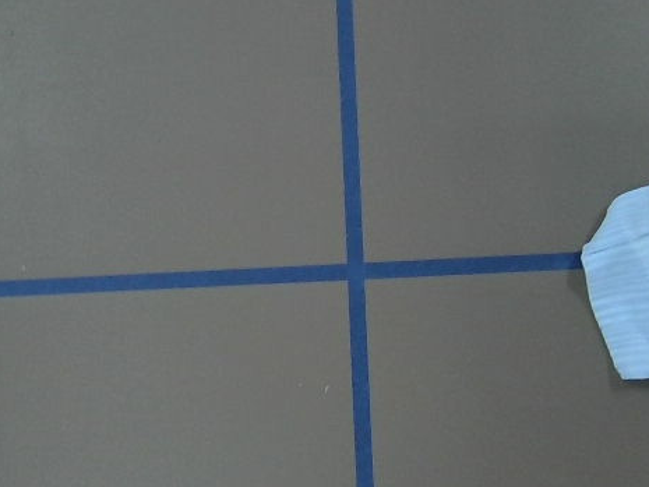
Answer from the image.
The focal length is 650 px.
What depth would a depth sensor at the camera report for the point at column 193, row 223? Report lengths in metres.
about 0.391 meters

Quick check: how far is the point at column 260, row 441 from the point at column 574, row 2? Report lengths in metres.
about 0.322 meters

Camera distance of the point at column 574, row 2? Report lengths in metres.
about 0.401 meters

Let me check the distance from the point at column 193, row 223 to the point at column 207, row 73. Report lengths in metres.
about 0.094 meters

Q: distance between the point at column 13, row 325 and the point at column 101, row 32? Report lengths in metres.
about 0.189 meters

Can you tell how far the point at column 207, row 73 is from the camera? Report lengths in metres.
about 0.403 meters

